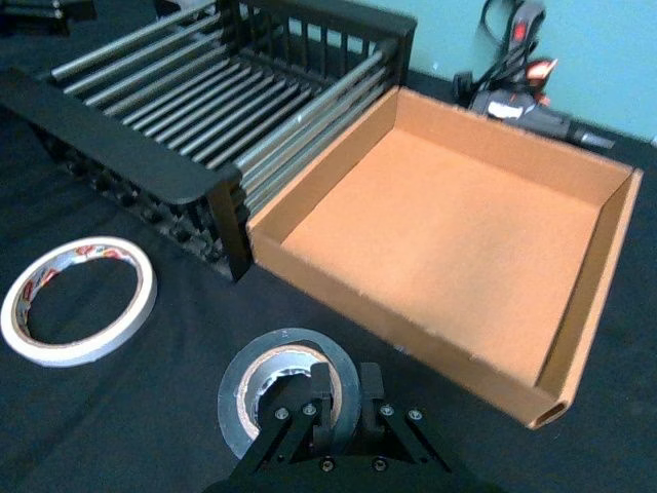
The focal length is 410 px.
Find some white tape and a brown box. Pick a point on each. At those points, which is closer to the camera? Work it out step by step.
White tape: at (80, 351), depth ≈ 23.4 cm
Brown box: at (462, 233), depth ≈ 30.3 cm
Comparison: 23.4 < 30.3
Closer: white tape
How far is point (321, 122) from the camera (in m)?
0.292
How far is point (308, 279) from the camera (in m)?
0.258
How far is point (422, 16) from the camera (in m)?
0.411
